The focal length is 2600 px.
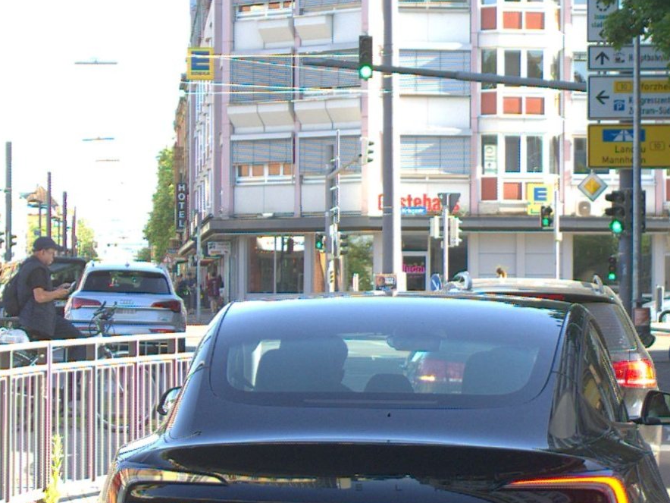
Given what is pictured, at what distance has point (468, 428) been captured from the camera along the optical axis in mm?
7358

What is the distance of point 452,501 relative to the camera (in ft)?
23.6

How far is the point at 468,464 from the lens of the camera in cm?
732

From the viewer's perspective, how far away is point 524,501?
7224mm

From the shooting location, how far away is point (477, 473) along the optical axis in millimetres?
7228

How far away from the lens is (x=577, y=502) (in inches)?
289

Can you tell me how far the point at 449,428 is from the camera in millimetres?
7366

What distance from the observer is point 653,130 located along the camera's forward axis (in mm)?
49180
